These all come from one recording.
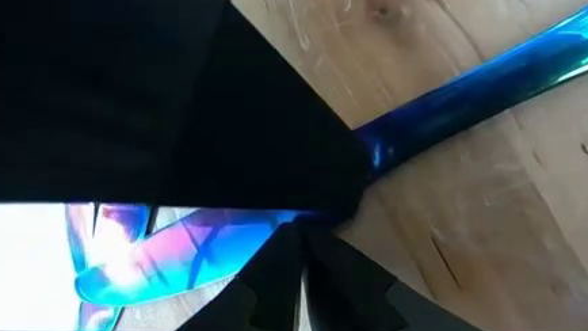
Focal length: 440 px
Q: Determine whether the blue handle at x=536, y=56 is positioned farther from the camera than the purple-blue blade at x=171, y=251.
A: Nope
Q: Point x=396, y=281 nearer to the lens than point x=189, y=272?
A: Yep
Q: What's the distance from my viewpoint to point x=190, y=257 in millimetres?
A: Roughly 111 mm
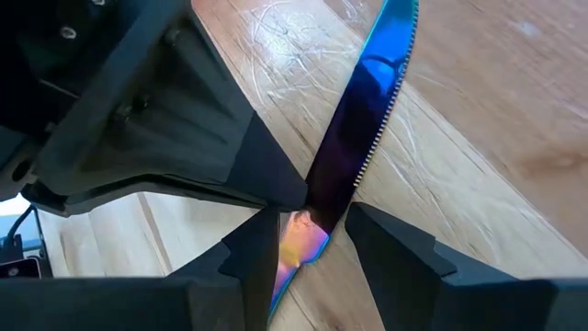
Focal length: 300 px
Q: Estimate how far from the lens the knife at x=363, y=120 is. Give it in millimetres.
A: Roughly 107 mm
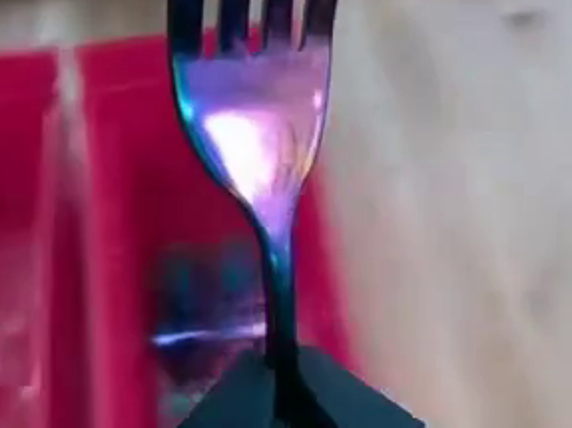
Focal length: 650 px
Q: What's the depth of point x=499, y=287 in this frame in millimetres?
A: Roughly 343 mm
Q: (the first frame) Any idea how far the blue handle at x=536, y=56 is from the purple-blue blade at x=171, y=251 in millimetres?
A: Roughly 92 mm
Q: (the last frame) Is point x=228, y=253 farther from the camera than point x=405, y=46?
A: Nope
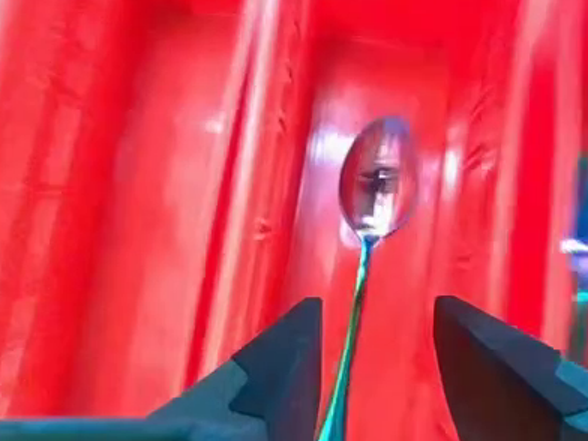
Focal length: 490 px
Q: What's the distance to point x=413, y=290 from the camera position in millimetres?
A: Roughly 249 mm
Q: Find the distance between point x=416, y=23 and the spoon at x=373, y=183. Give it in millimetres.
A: Roughly 86 mm
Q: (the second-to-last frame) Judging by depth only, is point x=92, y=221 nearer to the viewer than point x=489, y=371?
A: Yep
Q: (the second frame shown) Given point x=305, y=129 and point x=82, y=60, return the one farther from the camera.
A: Point x=305, y=129
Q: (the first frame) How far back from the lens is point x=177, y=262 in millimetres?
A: Roughly 113 mm
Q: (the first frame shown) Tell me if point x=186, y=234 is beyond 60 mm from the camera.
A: Yep
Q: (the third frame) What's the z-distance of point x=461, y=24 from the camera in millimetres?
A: Roughly 423 mm
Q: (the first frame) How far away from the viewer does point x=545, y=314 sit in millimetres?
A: Roughly 76 mm
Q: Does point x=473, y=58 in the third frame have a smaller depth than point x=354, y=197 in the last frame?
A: Nope
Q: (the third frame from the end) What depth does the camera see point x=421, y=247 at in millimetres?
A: Roughly 71 mm
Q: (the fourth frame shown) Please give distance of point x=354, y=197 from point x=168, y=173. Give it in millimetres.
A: Roughly 101 mm
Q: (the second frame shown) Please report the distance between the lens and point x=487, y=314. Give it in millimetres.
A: Roughly 47 mm
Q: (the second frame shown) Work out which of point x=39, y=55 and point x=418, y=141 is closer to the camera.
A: Point x=39, y=55
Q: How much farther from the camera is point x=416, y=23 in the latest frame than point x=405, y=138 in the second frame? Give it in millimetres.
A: 150 mm
